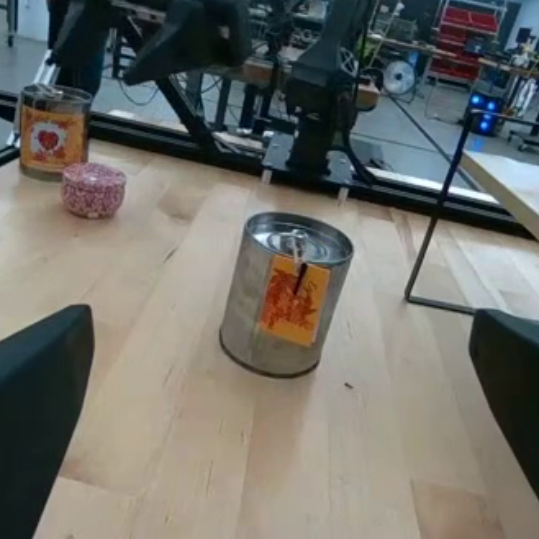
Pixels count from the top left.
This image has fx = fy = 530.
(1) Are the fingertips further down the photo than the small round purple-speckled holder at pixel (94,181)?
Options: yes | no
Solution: yes
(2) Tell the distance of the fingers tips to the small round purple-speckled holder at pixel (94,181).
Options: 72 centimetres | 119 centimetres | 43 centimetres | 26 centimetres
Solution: 43 centimetres
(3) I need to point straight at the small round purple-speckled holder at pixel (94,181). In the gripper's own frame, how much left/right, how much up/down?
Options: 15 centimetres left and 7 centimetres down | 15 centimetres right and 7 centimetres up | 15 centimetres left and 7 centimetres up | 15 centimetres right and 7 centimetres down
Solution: 15 centimetres left and 7 centimetres down
